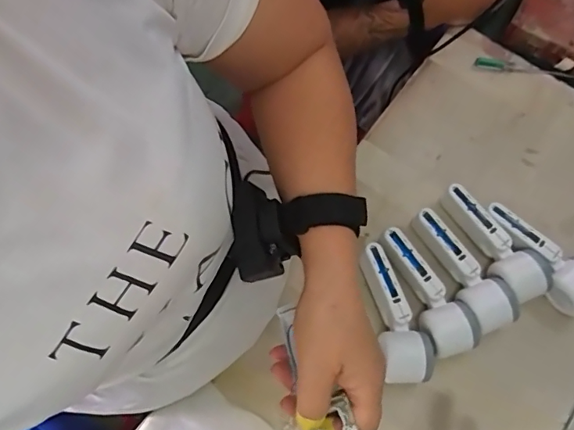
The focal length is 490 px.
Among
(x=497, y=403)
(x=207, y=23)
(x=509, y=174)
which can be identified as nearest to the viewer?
(x=207, y=23)

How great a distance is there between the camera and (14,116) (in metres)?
0.197

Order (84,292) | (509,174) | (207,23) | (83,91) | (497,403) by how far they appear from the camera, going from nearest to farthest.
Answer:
1. (83,91)
2. (84,292)
3. (207,23)
4. (497,403)
5. (509,174)

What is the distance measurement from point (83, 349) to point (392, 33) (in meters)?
0.617

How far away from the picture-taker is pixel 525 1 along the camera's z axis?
2.261ft

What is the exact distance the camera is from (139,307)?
10.45 inches

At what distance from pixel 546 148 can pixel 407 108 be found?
19.5 centimetres

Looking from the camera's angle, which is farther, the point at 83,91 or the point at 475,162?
the point at 475,162

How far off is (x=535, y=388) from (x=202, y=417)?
0.399 metres

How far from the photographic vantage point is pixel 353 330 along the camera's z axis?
0.320 metres

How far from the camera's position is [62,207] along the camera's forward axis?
0.223m

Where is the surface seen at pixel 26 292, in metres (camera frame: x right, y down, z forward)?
(-0.123, 0.036, 0.230)

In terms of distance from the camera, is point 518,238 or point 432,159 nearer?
point 518,238

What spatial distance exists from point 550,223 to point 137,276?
0.576 metres

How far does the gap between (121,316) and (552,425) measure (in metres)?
0.540

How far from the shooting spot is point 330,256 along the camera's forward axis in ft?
1.104

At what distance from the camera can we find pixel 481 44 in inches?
27.95

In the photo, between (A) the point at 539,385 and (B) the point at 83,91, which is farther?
(A) the point at 539,385

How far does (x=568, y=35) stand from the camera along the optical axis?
0.663m

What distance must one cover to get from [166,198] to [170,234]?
1.9 cm

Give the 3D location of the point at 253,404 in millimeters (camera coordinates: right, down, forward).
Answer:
(-40, 229, 591)

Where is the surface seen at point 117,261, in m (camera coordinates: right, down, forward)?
(-0.087, 0.024, 0.251)

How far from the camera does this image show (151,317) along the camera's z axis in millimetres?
281
